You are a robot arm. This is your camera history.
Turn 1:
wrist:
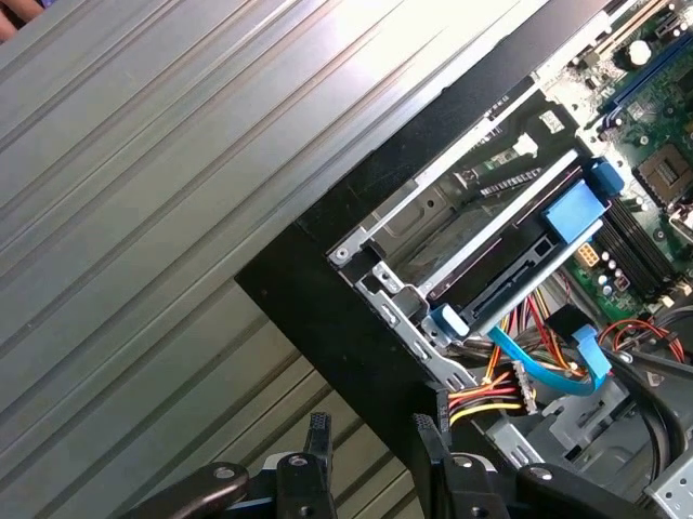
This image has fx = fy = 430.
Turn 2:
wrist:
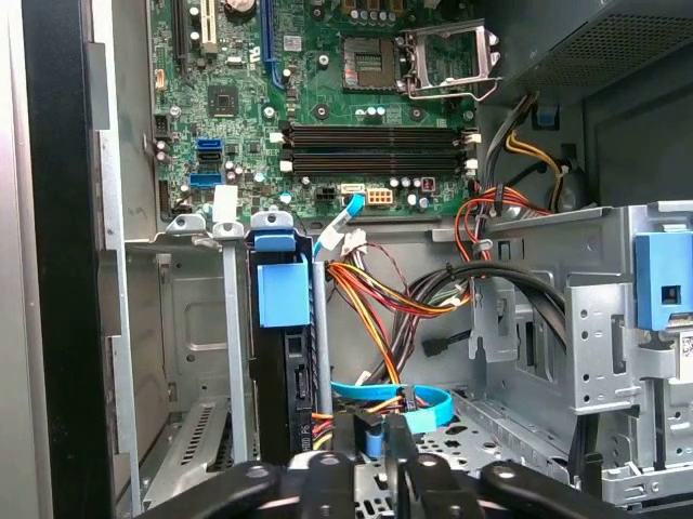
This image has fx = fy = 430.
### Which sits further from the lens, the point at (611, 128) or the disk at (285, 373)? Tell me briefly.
The point at (611, 128), by depth.

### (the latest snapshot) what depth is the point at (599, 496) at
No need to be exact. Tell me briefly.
The camera is 8 inches from the point at (599, 496).

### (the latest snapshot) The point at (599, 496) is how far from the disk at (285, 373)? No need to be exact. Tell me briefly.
Around 6 inches.

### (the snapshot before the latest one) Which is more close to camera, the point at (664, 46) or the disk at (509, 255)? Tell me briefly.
It's the disk at (509, 255).

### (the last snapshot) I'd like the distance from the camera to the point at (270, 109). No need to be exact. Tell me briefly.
That's 12 inches.

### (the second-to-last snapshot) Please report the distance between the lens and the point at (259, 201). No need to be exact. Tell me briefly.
The depth is 14 inches.

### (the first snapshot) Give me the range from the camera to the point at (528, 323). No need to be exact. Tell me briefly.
Around 13 inches.

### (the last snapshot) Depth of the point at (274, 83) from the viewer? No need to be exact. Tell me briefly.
The camera is 12 inches from the point at (274, 83).

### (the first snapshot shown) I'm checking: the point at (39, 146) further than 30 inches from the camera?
no

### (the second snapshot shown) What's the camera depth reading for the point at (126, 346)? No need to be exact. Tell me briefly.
The camera is 6 inches from the point at (126, 346).

